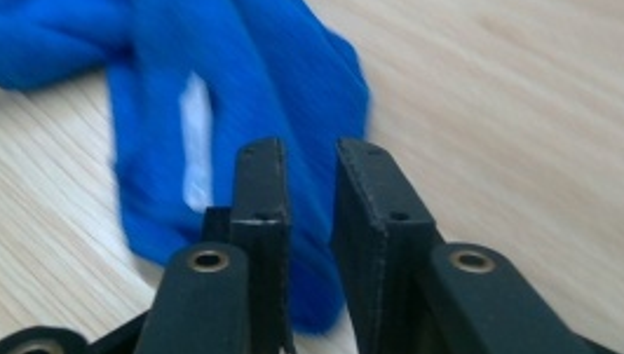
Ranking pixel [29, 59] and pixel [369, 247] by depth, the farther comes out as pixel [29, 59].
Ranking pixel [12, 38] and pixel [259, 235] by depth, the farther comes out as pixel [12, 38].
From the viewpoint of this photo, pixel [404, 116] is 196 millimetres away.
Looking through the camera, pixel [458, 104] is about 200 millimetres away.
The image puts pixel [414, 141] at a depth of 189 millimetres.
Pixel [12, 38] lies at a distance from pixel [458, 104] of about 173 millimetres.
